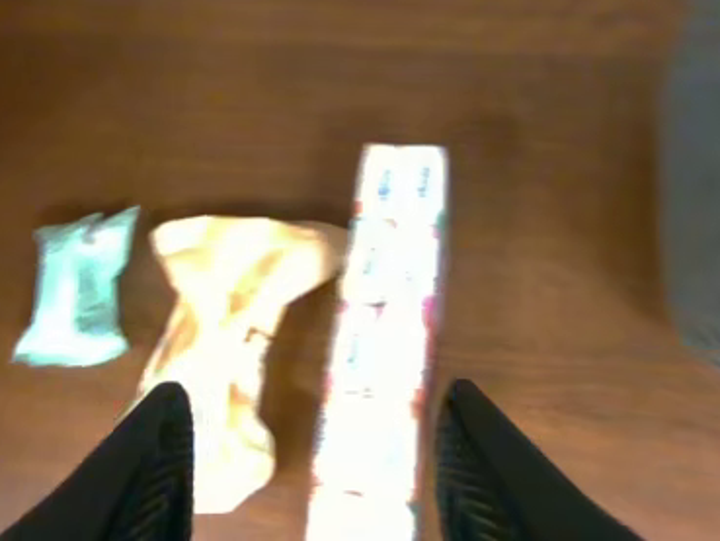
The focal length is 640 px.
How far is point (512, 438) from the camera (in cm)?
7.8
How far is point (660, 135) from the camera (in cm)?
47.0
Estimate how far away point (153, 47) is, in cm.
58.7
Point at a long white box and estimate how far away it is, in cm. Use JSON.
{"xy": [381, 329], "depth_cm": 38.4}
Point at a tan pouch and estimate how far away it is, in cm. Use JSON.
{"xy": [225, 334], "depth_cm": 43.7}
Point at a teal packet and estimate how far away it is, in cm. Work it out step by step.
Location: (80, 288)
Edge pixels: (68, 367), (81, 219)
Apparent span = sqrt((81 - 68)^2 + (367 - 219)^2) = 149 px
Physical span: about 10.8 cm
Distance = focal length * physical span / apparent span = 640 * 10.8 / 149 = 46.4 cm
